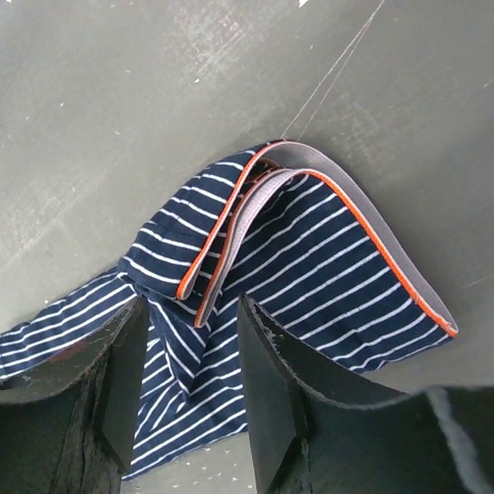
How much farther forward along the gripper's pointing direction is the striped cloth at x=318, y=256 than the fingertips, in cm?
1.0 centimeters from the fingertips.
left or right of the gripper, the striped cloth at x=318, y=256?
Pretty sure it's right.
